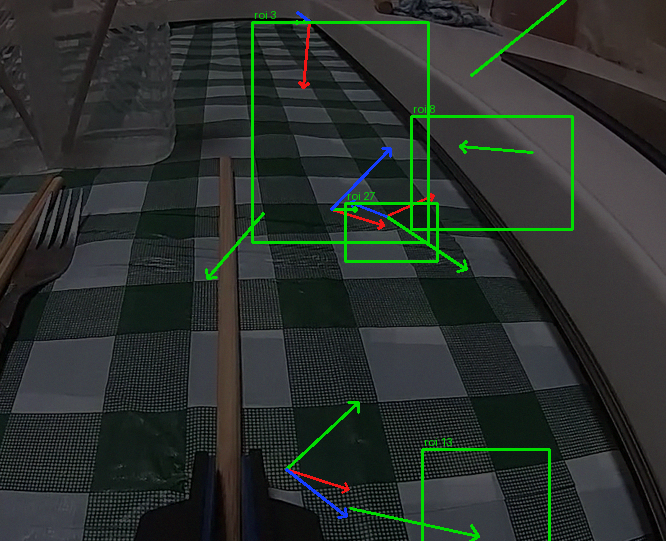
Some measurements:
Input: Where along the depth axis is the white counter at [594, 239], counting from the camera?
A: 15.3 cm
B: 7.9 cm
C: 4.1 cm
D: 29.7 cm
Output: A
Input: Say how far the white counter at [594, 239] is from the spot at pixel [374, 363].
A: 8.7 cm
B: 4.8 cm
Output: A
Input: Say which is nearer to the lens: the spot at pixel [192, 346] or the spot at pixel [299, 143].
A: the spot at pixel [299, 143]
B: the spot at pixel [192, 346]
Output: B
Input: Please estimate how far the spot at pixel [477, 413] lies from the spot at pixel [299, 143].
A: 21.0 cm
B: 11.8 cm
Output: A
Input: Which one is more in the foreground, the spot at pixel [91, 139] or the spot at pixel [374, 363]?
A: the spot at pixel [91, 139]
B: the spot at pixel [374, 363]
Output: B
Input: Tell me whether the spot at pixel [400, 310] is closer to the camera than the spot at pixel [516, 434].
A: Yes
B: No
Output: B
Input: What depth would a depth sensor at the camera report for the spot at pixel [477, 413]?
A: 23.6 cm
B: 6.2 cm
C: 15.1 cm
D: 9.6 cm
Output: C
